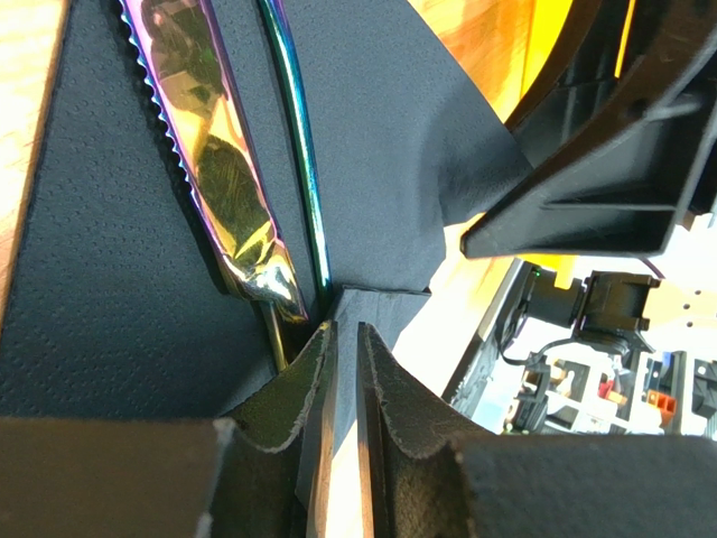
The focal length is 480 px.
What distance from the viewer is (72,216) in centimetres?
7.5

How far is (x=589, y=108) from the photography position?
0.212 metres

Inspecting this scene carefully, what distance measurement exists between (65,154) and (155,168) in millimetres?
16

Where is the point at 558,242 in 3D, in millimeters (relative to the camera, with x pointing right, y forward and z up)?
(87, 212, 11)

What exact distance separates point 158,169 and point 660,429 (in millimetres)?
4766

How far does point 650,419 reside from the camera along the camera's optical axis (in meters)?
3.973

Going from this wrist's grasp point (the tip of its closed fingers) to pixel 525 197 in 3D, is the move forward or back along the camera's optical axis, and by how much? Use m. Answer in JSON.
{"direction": "forward", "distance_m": 0.046}

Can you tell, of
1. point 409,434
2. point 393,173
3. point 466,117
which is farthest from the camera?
point 466,117

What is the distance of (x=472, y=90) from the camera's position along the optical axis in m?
0.200

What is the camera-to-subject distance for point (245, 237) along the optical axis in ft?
0.353

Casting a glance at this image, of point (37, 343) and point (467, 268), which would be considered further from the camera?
point (467, 268)

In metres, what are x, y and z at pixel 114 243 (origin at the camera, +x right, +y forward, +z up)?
(-0.043, 0.083, 0.004)

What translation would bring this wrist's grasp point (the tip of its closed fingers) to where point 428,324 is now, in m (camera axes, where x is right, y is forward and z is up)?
(0.045, 0.138, -0.013)

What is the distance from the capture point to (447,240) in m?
0.266

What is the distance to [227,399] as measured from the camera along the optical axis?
127 millimetres

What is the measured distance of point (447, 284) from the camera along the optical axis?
0.974ft

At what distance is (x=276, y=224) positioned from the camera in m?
0.117

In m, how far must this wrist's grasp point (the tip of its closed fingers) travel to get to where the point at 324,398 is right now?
0.043

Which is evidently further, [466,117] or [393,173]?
[466,117]

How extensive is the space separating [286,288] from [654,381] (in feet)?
15.885

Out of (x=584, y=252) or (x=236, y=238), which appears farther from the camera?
(x=584, y=252)

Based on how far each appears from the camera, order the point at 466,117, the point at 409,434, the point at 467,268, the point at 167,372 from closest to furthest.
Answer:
the point at 409,434 → the point at 167,372 → the point at 466,117 → the point at 467,268

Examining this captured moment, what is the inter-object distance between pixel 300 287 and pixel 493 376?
499 mm

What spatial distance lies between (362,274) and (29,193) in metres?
0.117

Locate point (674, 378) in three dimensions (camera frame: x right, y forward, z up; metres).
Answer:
(2.704, 4.140, -0.935)

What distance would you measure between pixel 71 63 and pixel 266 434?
6.1 centimetres

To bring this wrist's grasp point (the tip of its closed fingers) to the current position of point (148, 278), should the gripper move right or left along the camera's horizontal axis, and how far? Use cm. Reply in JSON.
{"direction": "left", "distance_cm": 3.6}
